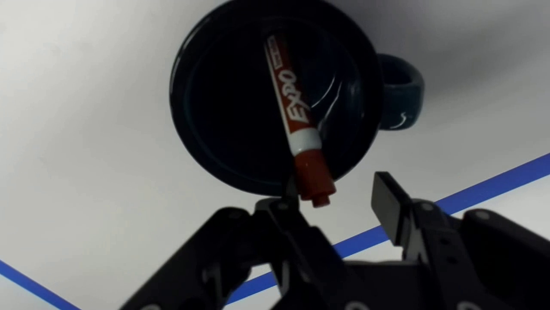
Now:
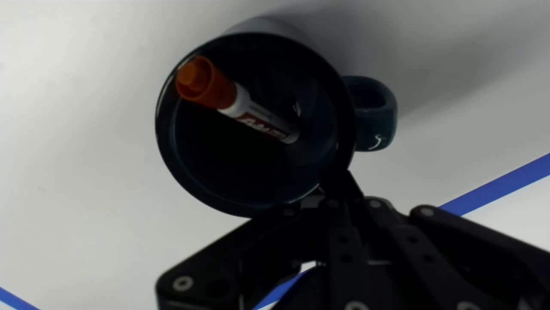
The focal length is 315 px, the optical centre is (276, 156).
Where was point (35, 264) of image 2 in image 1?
[36, 239]
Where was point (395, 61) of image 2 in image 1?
[421, 40]
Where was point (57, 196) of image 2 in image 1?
[61, 169]
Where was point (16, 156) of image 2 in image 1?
[18, 126]
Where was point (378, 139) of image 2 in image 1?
[403, 117]
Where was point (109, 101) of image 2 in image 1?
[118, 71]
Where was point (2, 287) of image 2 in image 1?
[3, 261]
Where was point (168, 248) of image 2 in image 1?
[173, 227]
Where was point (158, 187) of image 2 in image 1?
[165, 164]
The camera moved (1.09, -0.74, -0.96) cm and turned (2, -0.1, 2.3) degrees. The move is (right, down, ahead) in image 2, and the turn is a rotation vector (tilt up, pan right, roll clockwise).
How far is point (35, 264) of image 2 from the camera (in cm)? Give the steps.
Match in image 1: (36, 239)
Lens distortion: small
With the camera's turn undone = (36, 239) rotated by (-2, 0.1, -2.3) degrees = (38, 260)
Shift in y = 260 - 264 = -4 px, too small to triangulate
Estimated depth: about 34.5 cm
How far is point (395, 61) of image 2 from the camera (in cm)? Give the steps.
Match in image 1: (421, 40)
Lens distortion: small
With the camera's turn undone = (421, 40) rotated by (-2, 0.1, -2.3) degrees = (415, 47)
Shift in x = 415 - 395 = 20 px
Pixels from centre = 415 - 276 = 139 px
Depth = (focal length * move right - pixels from centre * move ahead) / shift = (315 * 1.09 - 139 * (-0.96)) / 20 = (343.35 - (-133.44)) / 20 = 476.79 / 20 = 23.8 cm
